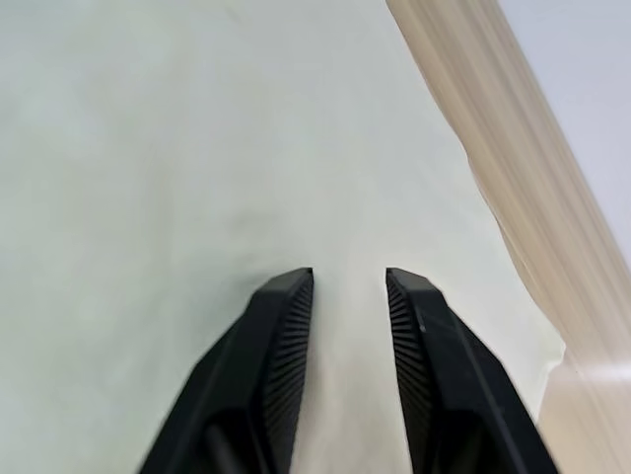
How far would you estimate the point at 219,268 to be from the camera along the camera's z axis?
94 millimetres

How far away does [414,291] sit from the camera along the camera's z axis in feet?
0.24

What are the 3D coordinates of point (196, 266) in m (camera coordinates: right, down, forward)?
(-0.038, 0.004, 0.092)

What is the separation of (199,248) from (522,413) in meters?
0.09

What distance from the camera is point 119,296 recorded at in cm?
8.2

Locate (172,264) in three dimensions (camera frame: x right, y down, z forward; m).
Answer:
(-0.045, 0.003, 0.090)

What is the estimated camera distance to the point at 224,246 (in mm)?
97

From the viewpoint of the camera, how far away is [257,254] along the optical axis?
101 millimetres

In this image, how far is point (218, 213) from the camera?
3.92 inches

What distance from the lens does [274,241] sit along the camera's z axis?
0.347 ft

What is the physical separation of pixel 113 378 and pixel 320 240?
0.247 feet

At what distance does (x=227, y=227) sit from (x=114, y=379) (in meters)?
0.05

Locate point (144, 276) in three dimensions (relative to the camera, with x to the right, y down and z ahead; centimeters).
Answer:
(-5.1, 0.7, 8.6)

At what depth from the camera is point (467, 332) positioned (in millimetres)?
64

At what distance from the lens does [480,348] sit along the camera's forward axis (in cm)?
6.2
